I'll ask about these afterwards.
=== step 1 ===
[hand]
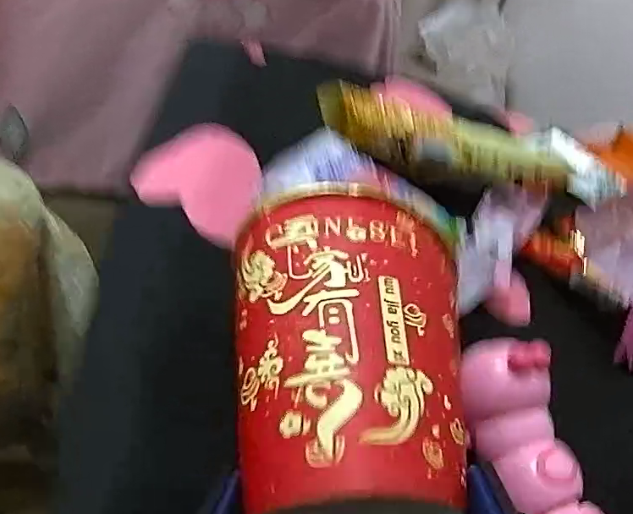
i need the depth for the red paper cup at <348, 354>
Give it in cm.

roughly 10.7 cm

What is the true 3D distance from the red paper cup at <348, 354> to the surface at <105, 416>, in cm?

roughly 8.1 cm

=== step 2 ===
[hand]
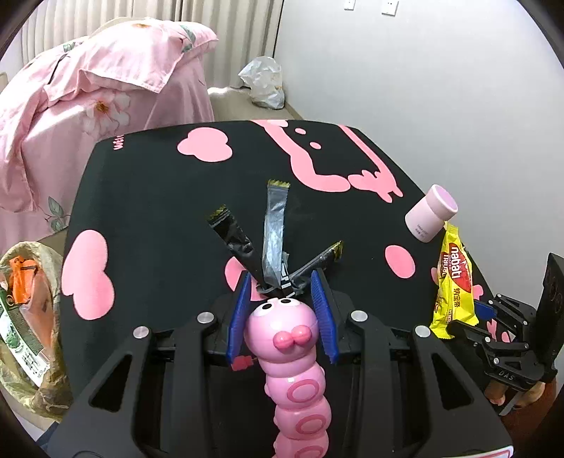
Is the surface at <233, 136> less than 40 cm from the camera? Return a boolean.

true

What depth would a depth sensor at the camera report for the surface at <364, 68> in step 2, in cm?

roughly 75.5 cm

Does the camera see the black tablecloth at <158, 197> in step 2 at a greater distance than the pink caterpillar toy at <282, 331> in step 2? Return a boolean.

true

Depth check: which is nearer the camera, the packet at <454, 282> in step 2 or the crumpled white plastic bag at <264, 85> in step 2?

the packet

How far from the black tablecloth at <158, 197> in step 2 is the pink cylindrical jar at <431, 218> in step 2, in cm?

roughly 32.0 cm

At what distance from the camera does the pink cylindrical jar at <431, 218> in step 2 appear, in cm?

roughly 22.7 cm

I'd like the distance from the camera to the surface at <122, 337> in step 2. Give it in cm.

roughly 10.8 cm

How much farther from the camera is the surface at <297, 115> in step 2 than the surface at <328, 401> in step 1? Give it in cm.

135.3 cm

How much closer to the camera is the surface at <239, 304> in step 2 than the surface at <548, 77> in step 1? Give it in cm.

145.7 cm

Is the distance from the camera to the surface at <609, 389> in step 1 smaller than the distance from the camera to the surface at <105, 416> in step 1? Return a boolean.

false

